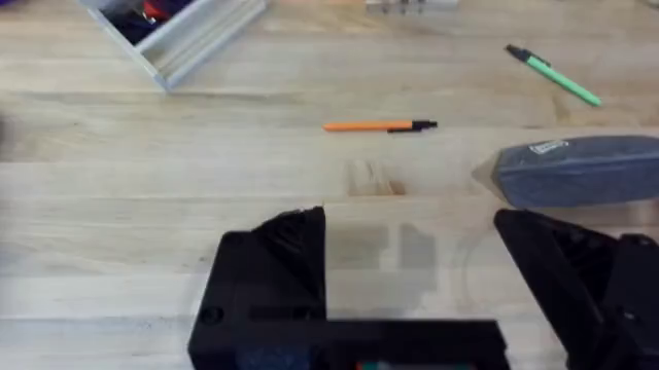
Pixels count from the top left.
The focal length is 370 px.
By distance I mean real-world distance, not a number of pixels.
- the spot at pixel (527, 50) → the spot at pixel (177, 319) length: 565 millimeters
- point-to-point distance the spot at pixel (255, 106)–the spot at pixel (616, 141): 426 millimeters
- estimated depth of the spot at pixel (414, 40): 514 millimeters
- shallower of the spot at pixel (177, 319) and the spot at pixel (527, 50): the spot at pixel (177, 319)
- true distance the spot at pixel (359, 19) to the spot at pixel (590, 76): 328 millimeters
